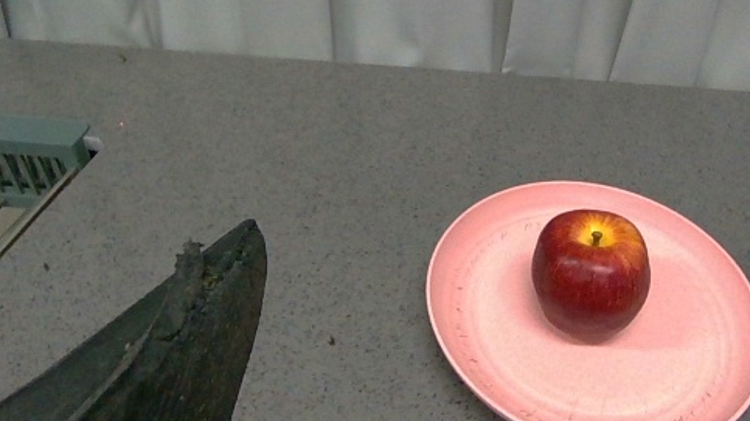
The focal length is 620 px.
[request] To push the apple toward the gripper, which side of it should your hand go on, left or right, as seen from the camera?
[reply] right
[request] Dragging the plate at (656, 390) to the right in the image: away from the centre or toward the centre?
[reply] away from the centre
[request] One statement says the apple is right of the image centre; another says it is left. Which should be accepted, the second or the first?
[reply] the first
